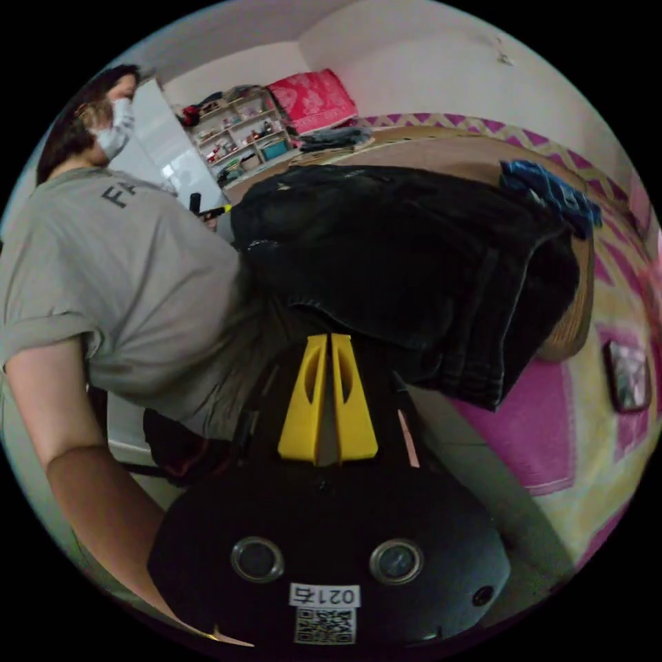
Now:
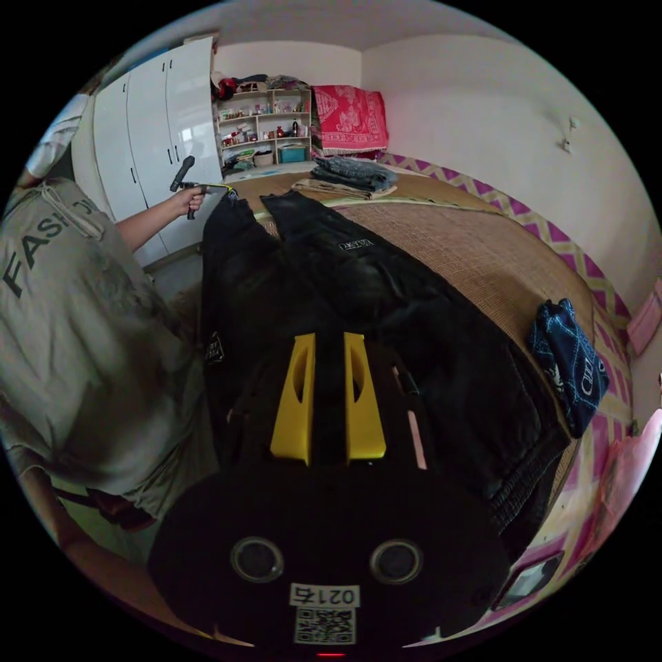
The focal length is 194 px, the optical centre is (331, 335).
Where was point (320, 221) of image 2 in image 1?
[322, 172]
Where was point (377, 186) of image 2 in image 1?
[356, 139]
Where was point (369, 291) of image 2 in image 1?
[374, 186]
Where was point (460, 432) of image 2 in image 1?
[464, 216]
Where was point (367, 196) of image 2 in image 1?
[352, 150]
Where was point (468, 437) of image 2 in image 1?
[472, 218]
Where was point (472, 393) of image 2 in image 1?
[465, 203]
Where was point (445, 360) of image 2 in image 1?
[438, 195]
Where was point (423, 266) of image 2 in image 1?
[409, 169]
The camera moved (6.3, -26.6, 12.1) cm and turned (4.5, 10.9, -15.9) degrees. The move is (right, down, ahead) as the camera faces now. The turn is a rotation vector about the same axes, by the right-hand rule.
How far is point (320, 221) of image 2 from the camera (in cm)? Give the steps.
Same point in image 1: (322, 172)
Lens distortion: too large to triangulate
Depth by eye ≈ 62.5 cm
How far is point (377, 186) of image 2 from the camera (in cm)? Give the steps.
Same point in image 1: (356, 139)
Lens distortion: too large to triangulate
Depth by eye ≈ 77.6 cm
